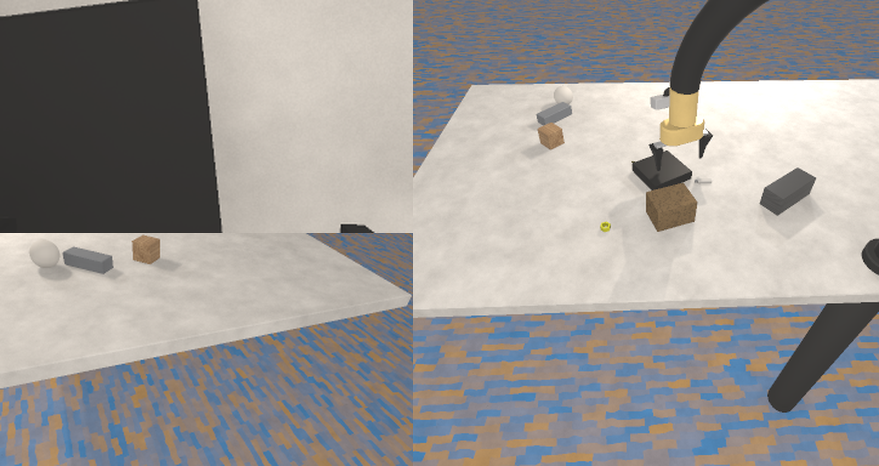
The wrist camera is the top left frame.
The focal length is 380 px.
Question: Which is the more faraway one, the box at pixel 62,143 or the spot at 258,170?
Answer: The spot at 258,170.

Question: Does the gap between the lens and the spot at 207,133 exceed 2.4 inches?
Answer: Yes.

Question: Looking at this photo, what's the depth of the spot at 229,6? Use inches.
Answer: 5.3 inches.

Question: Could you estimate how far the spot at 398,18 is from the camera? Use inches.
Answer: 5.5 inches.

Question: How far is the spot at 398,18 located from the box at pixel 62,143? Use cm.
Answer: 12.6 centimetres.

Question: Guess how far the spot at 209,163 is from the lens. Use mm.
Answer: 127 millimetres.

